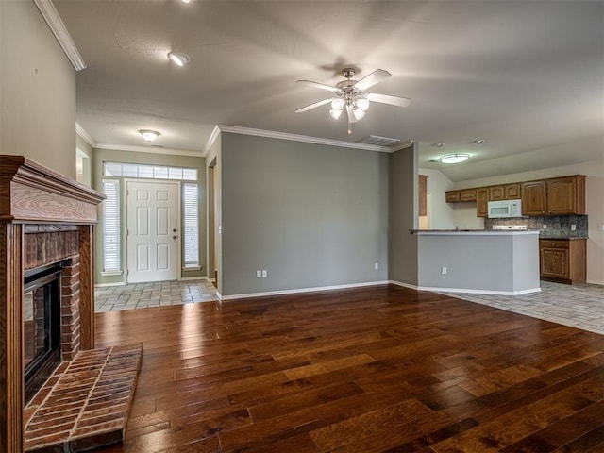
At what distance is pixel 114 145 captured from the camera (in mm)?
5496

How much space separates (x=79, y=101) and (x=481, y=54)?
14.5ft

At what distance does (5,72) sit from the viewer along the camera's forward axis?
5.40ft

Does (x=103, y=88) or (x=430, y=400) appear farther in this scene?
(x=103, y=88)

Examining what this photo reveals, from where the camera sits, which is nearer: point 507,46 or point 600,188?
point 507,46

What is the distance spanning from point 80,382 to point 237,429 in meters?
1.21

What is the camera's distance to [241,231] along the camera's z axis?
4645 millimetres

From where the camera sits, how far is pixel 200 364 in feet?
8.02

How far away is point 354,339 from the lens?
9.71ft

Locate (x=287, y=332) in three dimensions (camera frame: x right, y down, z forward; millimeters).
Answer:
(-158, 1144, 3158)

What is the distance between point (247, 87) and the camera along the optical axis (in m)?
3.22

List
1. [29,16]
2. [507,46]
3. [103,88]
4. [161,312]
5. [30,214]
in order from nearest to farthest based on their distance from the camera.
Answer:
[30,214], [29,16], [507,46], [103,88], [161,312]

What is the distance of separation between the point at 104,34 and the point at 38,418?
2.67 meters

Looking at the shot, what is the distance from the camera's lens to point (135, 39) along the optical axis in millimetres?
2377

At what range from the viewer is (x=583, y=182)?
5918 mm

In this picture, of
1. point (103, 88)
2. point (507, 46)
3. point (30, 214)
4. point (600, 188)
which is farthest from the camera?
point (600, 188)

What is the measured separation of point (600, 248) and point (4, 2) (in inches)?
344

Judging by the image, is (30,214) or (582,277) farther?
(582,277)

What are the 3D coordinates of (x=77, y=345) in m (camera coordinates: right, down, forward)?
(-1.88, 1.00, 2.46)

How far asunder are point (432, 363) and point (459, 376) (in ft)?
0.74

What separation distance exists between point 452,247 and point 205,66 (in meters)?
4.65

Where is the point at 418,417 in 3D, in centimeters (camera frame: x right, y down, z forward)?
(70, 114, 175)

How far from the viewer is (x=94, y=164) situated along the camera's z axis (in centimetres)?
544
